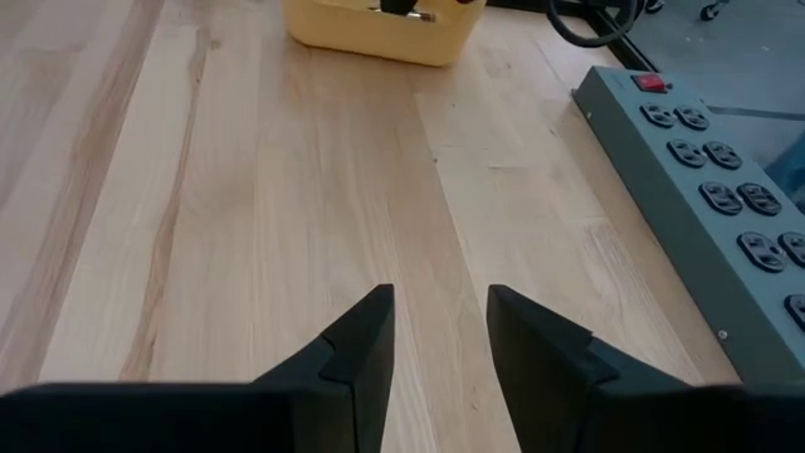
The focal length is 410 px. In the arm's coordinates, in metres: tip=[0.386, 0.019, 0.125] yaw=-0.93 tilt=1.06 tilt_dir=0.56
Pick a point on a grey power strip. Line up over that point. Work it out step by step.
Grey power strip: pixel (720, 213)
Where the gripper would land: (386, 427)
Offset right in the image ≈ 0.245 m
Offset up in the image ≈ 0.153 m
Image right, in the arm's axes = (cos(yaw), sin(yaw)) = (cos(-0.93), sin(-0.93)) = (0.598, -0.802)
Image up, in the arm's axes = (-sin(yaw), cos(yaw)) = (0.802, 0.598)
Move = offset right × image right + offset up × image up = 0.245 × (0.598, -0.802) + 0.153 × (0.802, 0.598) = (0.269, -0.105) m
Goal = tip + move = (0.386, 0.019) + (0.269, -0.105) = (0.655, -0.086) m
Distance to move = √(0.269² + (-0.105)²) = 0.289 m
Already lined up (within 0.02 m)? 0.289 ≥ 0.02, so no
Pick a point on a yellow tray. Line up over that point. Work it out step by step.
Yellow tray: pixel (333, 24)
Where the gripper would land: (386, 427)
Offset right in the image ≈ -0.067 m
Offset up in the image ≈ 0.335 m
Image right, in the arm's axes = (cos(yaw), sin(yaw)) = (cos(-0.93), sin(-0.93)) = (0.598, -0.802)
Image up, in the arm's axes = (-sin(yaw), cos(yaw)) = (0.802, 0.598)
Move = offset right × image right + offset up × image up = -0.067 × (0.598, -0.802) + 0.335 × (0.802, 0.598) = (0.229, 0.254) m
Goal = tip + move = (0.386, 0.019) + (0.229, 0.254) = (0.615, 0.273) m
Distance to move = √(0.229² + 0.254²) = 0.342 m
Already lined up (within 0.02 m)? 0.342 ≥ 0.02, so no
